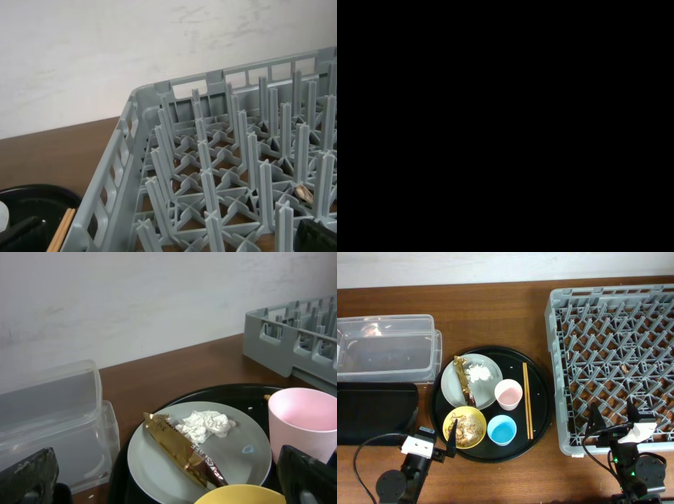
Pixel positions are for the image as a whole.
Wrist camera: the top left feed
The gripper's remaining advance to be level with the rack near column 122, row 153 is 8.8 inches.
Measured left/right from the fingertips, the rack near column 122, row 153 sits 2.4 inches left.
